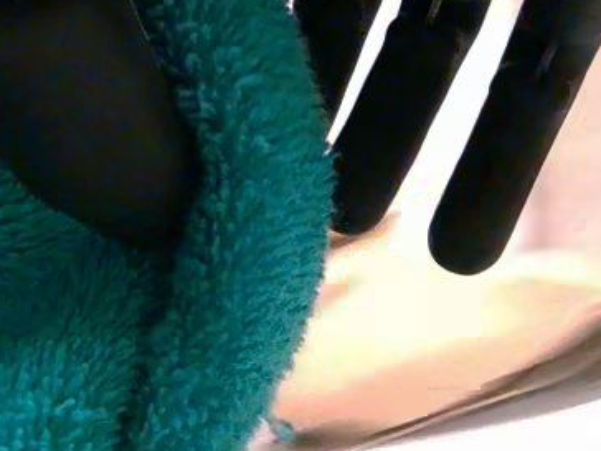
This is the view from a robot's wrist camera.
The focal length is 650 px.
What depth would a depth sensor at the camera report for pixel <364, 441>, in mm?
Answer:
About 302mm
distance pixel <350, 400> and pixel <473, 306>
I need it in mm.
Answer:
About 115mm
For this image, determine the depth of pixel <468, 284>. I need it in mm.
Answer:
About 441mm
Estimate, in the real 3D scene, the distance from pixel <453, 331> to pixel <364, 441>. I need it in mm.
Answer:
About 111mm
Camera-to-pixel <390, 288> range, in mm?
Answer:
About 462mm
Tell me the depth offset from pixel <492, 367> to pixel <473, 306>. I need it in mm.
Answer:
About 68mm
So how far is pixel <492, 367> from pixel <468, 284>, in mm?
Answer:
About 106mm
Let me know the depth of pixel <453, 331>. I need it in mm.
Answer:
About 387mm
